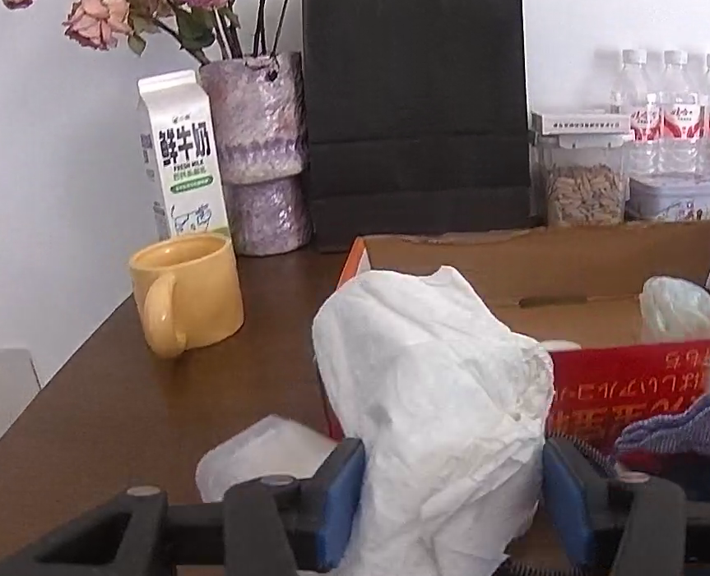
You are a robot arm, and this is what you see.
From the viewpoint of this photo, the surface at (x=100, y=158) is eighty-three centimetres away.
The estimated depth of the surface at (x=515, y=254) from the camera is fifty centimetres.
From the lens, the cardboard box at (x=593, y=280) is about fifty centimetres away.
In this image, the depth of the brown desk at (x=75, y=412) is roughly forty-three centimetres.
The photo places the yellow mug at (x=187, y=292) at a depth of forty-nine centimetres.
Along the camera's viewing axis, the surface at (x=127, y=107) is eighty centimetres out.
